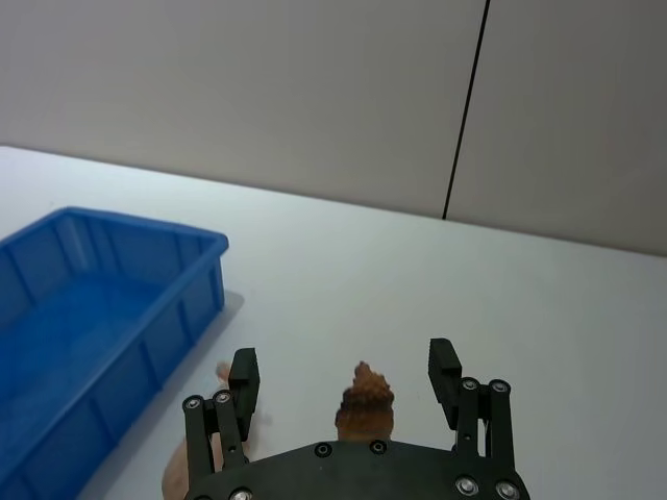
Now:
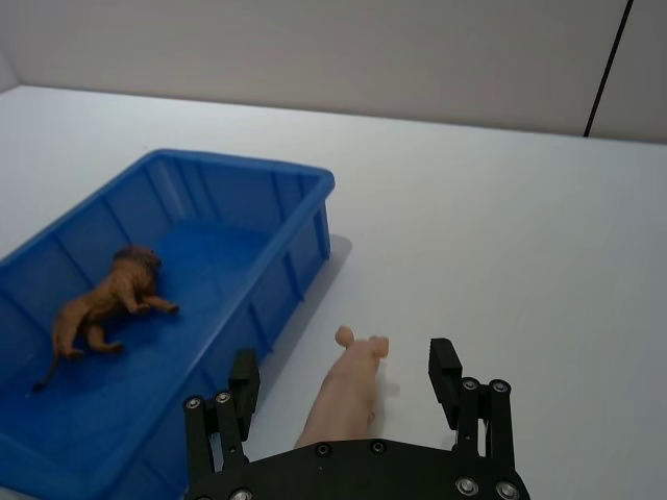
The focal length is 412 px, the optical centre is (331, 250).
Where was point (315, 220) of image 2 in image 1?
[210, 275]
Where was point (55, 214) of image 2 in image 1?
out of view
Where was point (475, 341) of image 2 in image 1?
[340, 378]
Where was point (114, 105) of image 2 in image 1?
[21, 160]
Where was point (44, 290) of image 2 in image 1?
out of view
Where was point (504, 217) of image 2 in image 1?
[374, 279]
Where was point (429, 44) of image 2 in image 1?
[321, 136]
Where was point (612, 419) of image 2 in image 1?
[436, 434]
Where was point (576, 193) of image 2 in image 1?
[431, 261]
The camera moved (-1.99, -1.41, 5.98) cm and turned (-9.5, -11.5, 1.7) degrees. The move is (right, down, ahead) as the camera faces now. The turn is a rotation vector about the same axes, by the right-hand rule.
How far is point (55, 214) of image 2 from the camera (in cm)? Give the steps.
Same point in image 1: out of view, so can't triangulate
Depth: about 44.4 cm
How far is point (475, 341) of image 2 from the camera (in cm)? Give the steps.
Same point in image 1: (340, 378)
Lens distortion: small
Corrected for the turn = (340, 378) rotated by (9.5, 11.5, -1.7) degrees = (425, 307)
Shift in x = 425 - 475 = -50 px
Pixels from centre = 425 - 331 = 94 px
Depth = (focal length * move right - pixels from centre * move ahead) / shift = (412 * (-1.99) - 94 * 5.98) / (-50) = (-819.88 - 562.12) / (-50) = -1382 / (-50) = 27.6 cm
